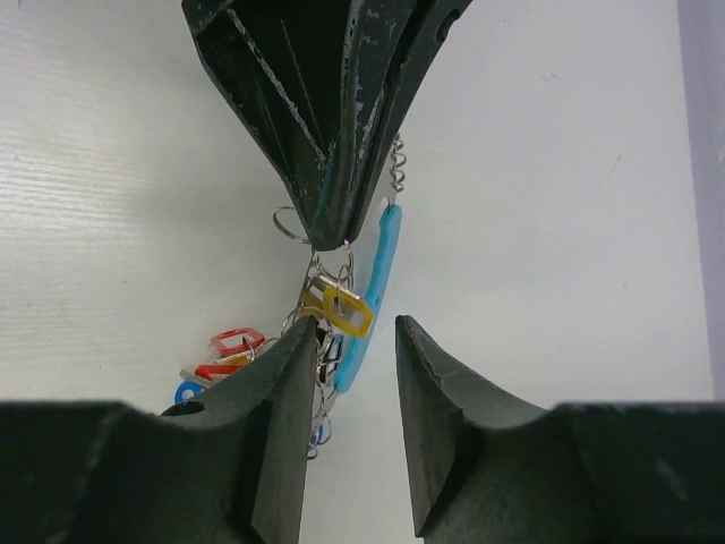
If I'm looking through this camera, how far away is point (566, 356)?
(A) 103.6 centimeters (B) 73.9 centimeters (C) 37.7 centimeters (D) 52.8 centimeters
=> C
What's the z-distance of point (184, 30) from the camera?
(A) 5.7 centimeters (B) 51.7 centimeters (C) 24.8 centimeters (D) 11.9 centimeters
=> C
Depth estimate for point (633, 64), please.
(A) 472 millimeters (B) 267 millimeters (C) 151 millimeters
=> A
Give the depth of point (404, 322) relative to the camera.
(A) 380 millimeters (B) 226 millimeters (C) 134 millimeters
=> C
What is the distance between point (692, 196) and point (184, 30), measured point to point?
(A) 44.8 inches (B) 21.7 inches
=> B
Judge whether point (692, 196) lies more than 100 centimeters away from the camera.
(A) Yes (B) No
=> B
